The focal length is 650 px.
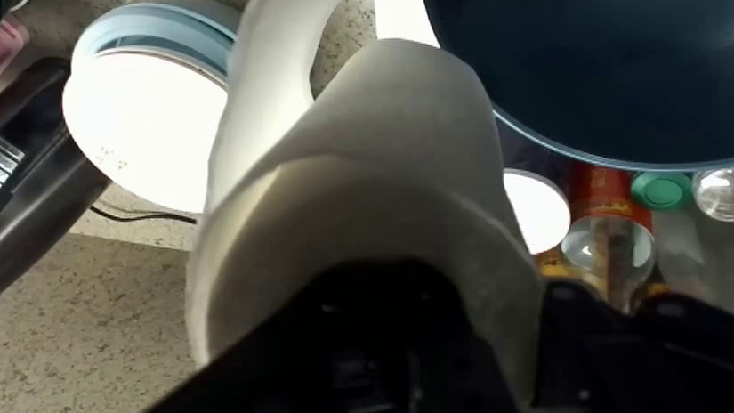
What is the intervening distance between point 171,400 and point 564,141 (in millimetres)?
398

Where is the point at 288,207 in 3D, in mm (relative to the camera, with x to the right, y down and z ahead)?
(-16, 0, 129)

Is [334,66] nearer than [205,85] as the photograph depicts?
No

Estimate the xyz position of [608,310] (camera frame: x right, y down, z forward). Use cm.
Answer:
(4.6, 2.0, 12.6)

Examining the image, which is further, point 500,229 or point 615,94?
point 615,94

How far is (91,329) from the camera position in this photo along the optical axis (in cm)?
80.4

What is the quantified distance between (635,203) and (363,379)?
0.424 meters

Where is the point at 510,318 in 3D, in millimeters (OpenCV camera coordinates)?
(29, 23, 132)

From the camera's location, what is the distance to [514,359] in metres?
0.136

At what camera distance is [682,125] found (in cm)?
45.2

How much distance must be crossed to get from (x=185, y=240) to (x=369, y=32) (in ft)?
1.395

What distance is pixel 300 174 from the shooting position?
129mm

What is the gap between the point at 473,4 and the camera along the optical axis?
1.450 feet

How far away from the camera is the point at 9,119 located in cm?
56.7

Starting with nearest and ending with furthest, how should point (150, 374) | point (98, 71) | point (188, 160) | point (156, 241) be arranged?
point (98, 71), point (188, 160), point (150, 374), point (156, 241)

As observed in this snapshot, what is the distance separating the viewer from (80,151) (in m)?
0.630

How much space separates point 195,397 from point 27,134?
21.68 inches

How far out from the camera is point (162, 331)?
2.611 ft

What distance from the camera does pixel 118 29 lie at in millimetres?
517

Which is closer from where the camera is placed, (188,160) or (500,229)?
(500,229)

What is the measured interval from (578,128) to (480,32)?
3.78 inches

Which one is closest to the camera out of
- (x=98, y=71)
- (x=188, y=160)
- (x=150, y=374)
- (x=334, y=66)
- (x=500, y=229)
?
(x=500, y=229)

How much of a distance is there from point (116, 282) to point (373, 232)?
802mm
